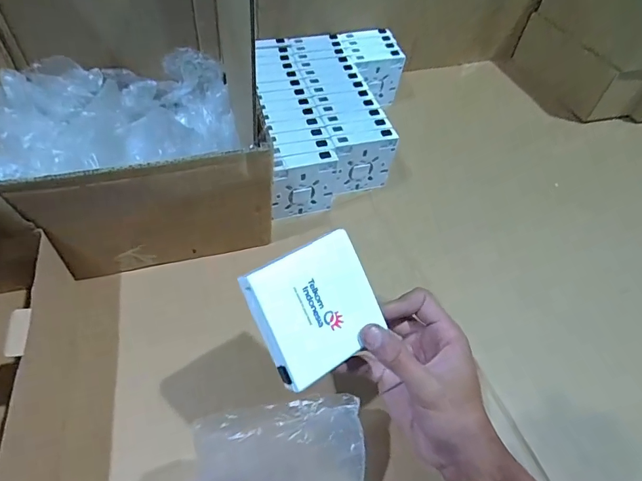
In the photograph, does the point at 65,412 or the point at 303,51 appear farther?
the point at 303,51

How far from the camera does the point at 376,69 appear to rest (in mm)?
647

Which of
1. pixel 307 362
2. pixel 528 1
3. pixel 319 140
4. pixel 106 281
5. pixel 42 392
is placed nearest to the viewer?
pixel 307 362

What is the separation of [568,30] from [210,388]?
30.22 inches

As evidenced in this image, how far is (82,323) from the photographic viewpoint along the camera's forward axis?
1.354ft

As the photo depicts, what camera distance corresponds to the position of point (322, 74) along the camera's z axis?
1.947 feet

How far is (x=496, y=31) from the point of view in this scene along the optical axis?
80.0 cm

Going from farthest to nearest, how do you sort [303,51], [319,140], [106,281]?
1. [303,51]
2. [319,140]
3. [106,281]

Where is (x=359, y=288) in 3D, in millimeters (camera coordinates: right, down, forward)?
(28, 36, 313)

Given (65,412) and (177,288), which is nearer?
(65,412)

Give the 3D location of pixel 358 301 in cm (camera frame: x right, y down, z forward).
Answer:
(2.7, 4.5, 31.0)

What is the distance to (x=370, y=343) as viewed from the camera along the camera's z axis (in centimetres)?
30.1

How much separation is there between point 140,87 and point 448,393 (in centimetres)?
52.4

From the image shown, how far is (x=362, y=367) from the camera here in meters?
0.338

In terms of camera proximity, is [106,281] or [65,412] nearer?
[65,412]

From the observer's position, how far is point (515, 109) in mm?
753

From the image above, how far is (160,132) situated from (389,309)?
1.077 feet

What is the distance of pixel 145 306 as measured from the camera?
0.450 meters

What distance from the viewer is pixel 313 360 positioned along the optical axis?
0.931ft

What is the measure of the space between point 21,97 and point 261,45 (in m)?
0.321

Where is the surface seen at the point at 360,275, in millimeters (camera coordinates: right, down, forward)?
(29, 26, 316)

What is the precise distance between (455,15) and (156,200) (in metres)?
0.644

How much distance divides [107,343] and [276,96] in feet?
1.177
